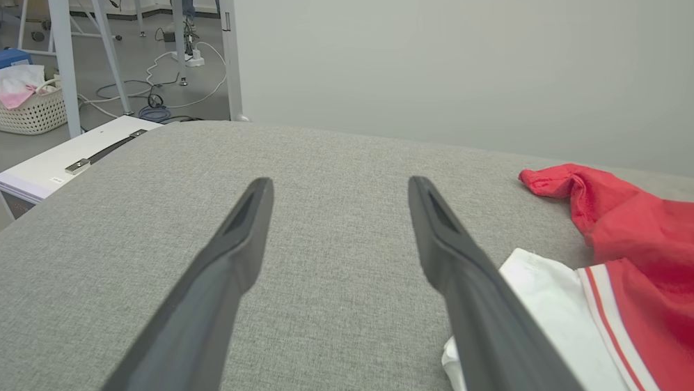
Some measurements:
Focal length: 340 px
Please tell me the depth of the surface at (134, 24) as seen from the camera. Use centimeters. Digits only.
243.2
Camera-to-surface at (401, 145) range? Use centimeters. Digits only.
43.3
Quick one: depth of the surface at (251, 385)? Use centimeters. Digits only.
19.5
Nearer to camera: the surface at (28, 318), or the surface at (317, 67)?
surface at (28, 318)
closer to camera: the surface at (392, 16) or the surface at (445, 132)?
surface at (392, 16)
